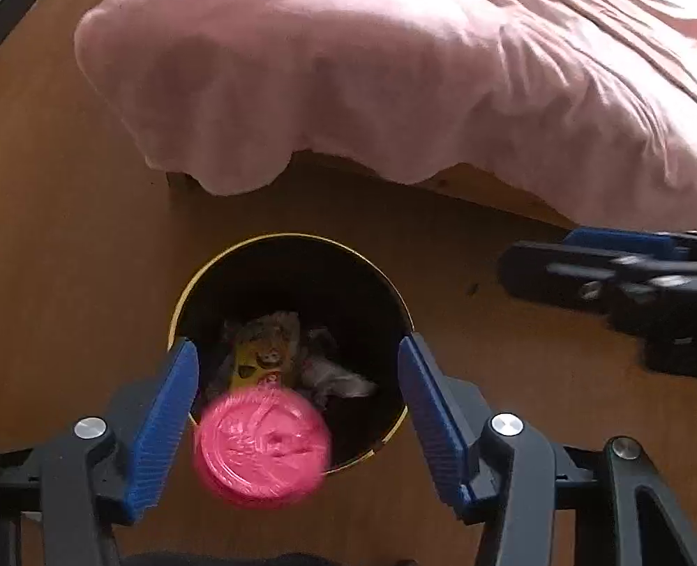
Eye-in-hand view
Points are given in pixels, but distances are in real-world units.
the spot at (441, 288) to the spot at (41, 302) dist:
0.720 m.
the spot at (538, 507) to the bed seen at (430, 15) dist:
0.416 m.
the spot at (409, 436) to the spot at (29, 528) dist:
0.636 m.
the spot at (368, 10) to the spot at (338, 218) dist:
0.486 m.
